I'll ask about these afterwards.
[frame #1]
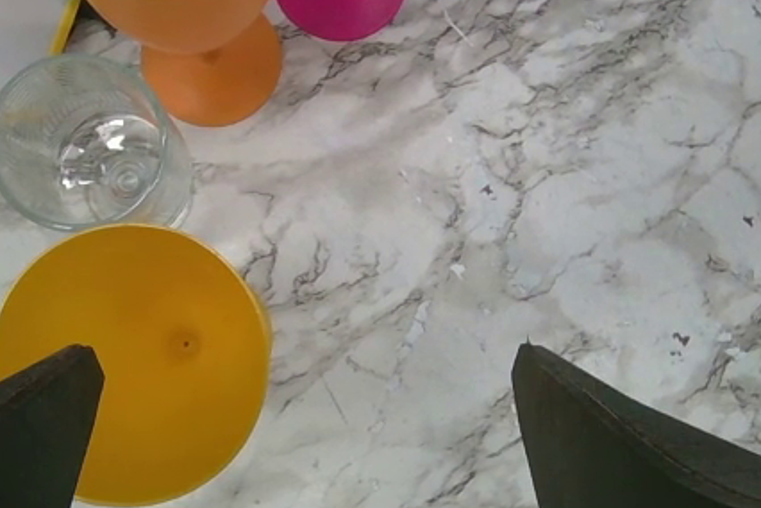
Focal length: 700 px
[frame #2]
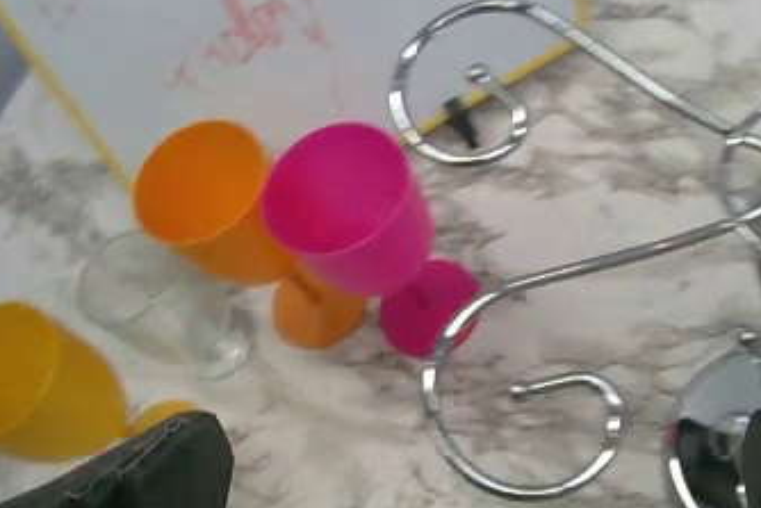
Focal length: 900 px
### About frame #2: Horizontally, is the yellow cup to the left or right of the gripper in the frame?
left

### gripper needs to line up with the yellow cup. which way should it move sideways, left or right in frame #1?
left

